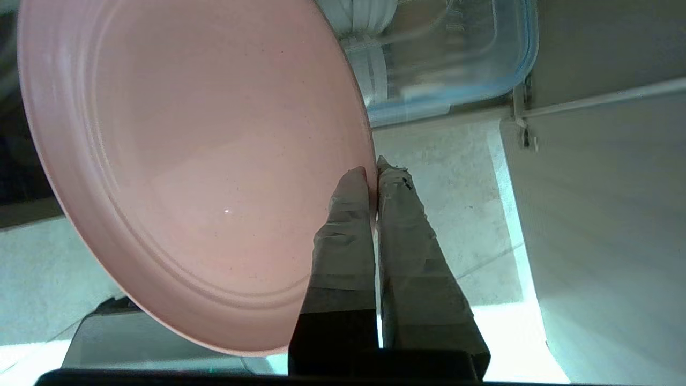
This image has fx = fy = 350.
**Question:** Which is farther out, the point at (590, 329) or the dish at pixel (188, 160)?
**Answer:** The point at (590, 329)

